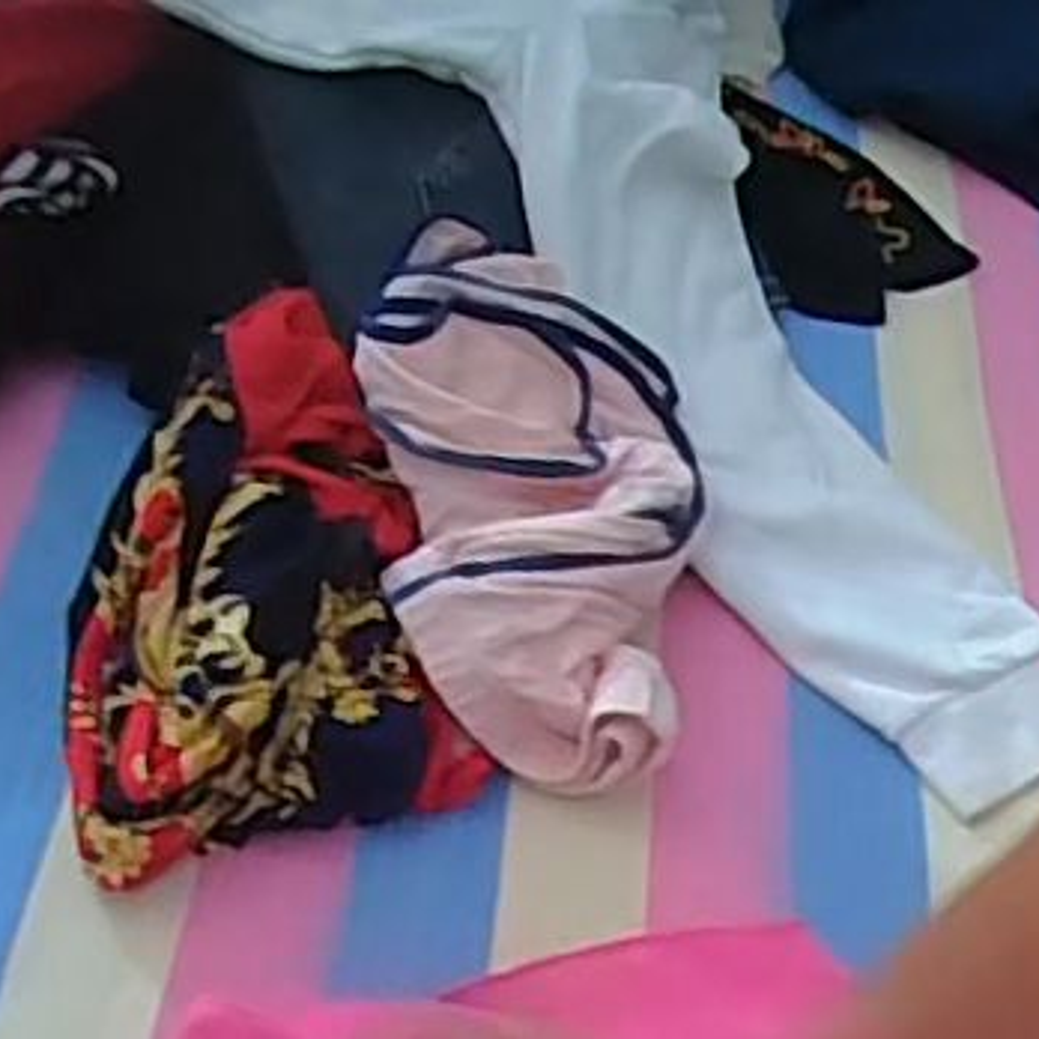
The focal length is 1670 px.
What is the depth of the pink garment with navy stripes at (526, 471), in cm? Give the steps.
Endpoints: (472, 225), (555, 794)
Physical size ≈ 24.0 cm
Size in pixels = √((555 − 472)² + (794 − 225)²) = 575 px
Depth = focal length × physical size / size in pixels = 1670 × 24.0 / 575 = 69.7 cm
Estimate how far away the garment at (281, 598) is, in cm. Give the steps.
Endpoints: (269, 292), (432, 813)
Physical size ≈ 22.0 cm
Size in pixels = √((432 − 269)² + (813 − 292)²) = 546 px
Depth = focal length × physical size / size in pixels = 1670 × 22.0 / 546 = 67.3 cm
